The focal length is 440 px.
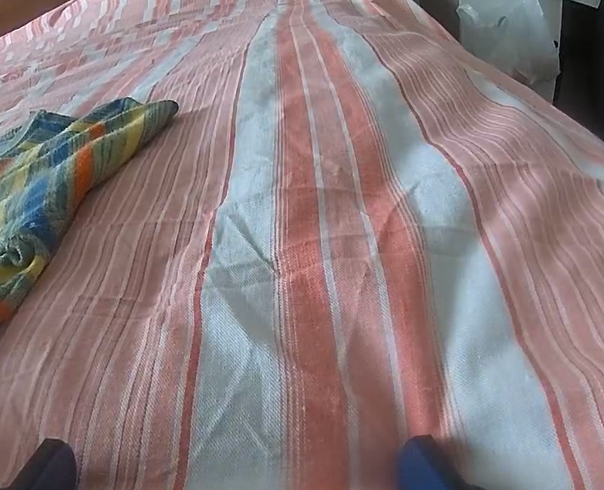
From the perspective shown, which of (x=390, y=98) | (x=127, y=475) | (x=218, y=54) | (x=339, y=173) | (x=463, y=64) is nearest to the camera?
(x=127, y=475)

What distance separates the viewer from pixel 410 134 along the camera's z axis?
202mm

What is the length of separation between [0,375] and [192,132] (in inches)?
6.56

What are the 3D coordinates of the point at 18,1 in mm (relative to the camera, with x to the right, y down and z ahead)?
(-1101, -1105, 1338)

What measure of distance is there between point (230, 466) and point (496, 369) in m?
0.068

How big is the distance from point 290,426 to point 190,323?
4.4cm

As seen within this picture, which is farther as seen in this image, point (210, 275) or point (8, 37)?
point (8, 37)

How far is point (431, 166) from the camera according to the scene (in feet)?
0.581

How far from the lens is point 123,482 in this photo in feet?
0.257

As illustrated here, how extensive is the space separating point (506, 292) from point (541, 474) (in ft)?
0.184

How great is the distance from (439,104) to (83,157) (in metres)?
0.200

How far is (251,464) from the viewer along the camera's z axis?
0.082m

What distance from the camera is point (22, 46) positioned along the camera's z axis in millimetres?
1197

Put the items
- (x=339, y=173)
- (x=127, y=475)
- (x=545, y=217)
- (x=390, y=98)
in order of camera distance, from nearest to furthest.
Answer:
(x=127, y=475)
(x=545, y=217)
(x=339, y=173)
(x=390, y=98)

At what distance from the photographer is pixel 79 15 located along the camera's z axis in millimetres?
1227

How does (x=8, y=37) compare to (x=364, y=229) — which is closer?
(x=364, y=229)

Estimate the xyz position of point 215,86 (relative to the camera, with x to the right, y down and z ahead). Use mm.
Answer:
(-58, -116, 296)

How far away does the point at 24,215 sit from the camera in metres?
0.174

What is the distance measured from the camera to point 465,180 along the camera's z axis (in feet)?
0.547

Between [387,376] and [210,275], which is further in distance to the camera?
[210,275]

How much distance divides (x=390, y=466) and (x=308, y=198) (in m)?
0.104

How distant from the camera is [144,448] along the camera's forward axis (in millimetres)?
86

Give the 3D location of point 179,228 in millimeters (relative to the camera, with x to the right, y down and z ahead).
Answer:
(-45, -7, 155)
